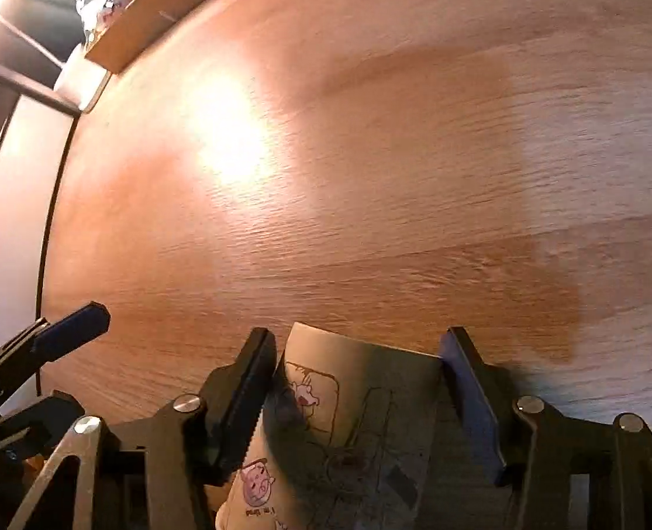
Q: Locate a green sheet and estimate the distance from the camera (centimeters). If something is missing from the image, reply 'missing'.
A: missing
